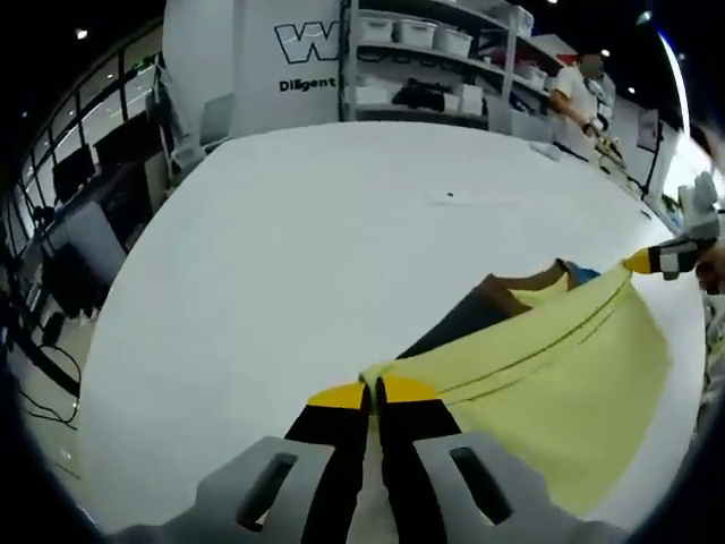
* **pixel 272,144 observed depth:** 52.3 centimeters
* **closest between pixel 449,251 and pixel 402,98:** Pixel 449,251
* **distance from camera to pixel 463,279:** 20.0 centimeters
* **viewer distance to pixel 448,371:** 12.6 centimeters
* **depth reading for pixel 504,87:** 150.4 centimeters
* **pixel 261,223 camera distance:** 25.7 centimeters
